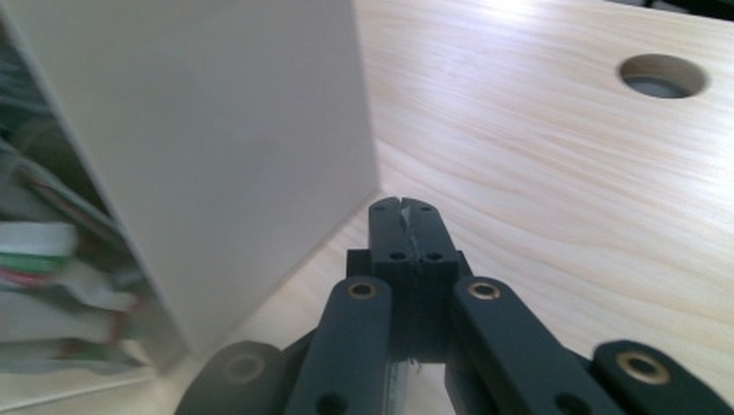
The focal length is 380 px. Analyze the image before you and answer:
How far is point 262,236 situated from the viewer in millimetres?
161

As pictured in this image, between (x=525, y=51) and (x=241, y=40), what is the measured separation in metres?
0.235

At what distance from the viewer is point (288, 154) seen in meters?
0.149

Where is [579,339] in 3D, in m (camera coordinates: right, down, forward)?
(0.086, 0.054, 0.152)

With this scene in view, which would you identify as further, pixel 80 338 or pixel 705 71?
pixel 705 71

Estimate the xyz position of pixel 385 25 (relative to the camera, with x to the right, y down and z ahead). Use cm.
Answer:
(1.6, -15.8, 32.5)

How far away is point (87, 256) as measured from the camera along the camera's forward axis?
0.121m

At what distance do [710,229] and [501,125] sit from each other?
0.115m

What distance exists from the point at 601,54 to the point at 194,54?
0.897 feet

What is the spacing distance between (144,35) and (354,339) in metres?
0.089

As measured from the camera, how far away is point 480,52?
28.2 cm

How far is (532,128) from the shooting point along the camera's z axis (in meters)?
0.228

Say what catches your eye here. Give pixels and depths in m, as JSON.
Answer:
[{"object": "box", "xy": [217, 130], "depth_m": 0.121}]

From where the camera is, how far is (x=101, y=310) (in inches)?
5.28

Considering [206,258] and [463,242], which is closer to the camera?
[206,258]

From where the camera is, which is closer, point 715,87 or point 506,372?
point 506,372

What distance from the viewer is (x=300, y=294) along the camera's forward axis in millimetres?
182

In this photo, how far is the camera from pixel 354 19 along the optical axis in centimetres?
14.0
